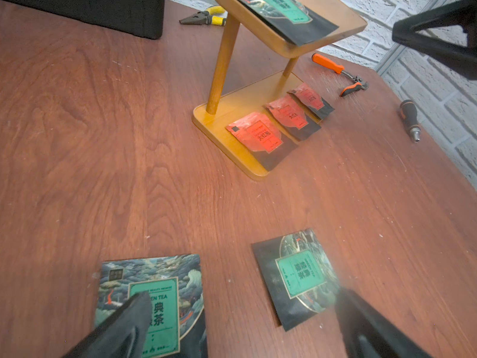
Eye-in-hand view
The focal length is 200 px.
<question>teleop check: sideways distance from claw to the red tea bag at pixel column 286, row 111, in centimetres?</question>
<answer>7.2 cm to the right</answer>
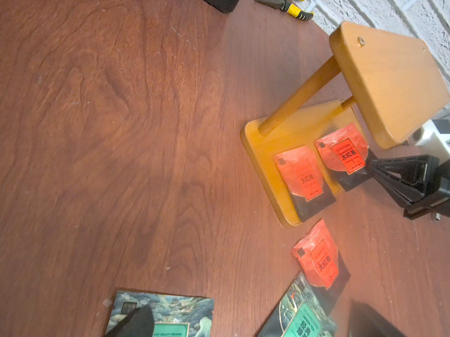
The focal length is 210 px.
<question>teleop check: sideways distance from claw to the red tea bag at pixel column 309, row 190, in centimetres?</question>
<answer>7.7 cm to the right</answer>
